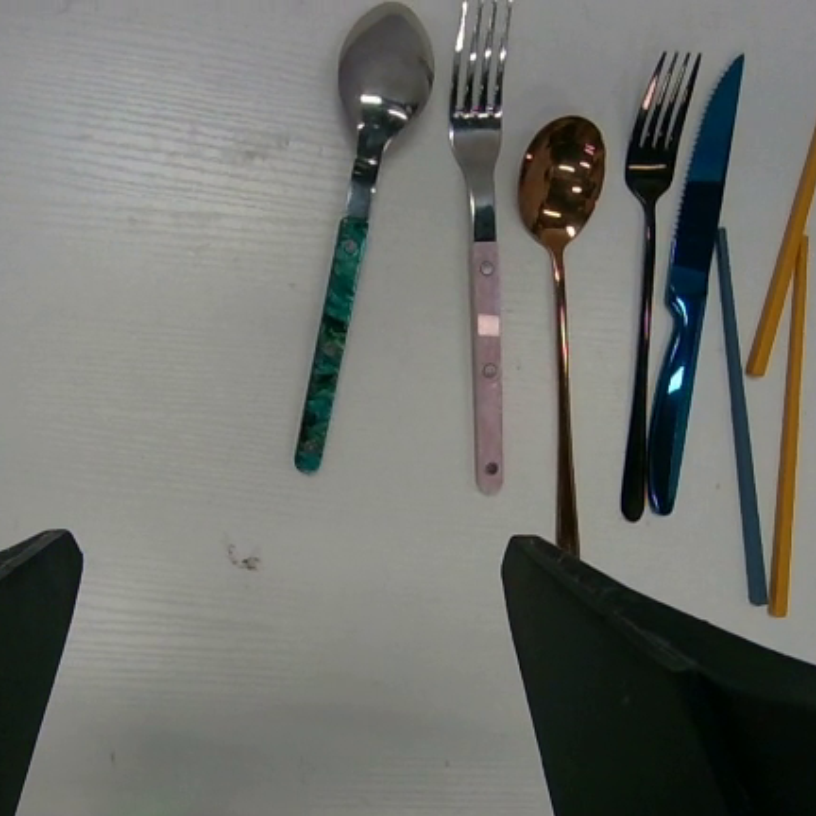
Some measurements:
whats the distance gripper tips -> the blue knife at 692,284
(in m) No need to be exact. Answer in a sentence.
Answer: Measured from the fingertips, the blue knife at 692,284 is 0.29 meters away.
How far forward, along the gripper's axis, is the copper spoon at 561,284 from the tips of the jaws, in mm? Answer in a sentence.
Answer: Ignoring sideways offset, the copper spoon at 561,284 is ahead of the fingertips along the approach axis by 201 millimeters.
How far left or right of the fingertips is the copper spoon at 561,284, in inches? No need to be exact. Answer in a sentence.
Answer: Lining my fingers up with the copper spoon at 561,284 takes a sideways move of 5 inches to the right.
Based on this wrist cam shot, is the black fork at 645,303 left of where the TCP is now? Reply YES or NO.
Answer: NO
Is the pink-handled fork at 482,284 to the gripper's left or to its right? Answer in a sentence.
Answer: The side of the gripper that the pink-handled fork at 482,284 is on is the right.
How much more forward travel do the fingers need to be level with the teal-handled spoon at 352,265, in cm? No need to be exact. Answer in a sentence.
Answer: Along the gripper's pointing direction, the teal-handled spoon at 352,265 lies ahead of the fingertips by 19 centimeters.
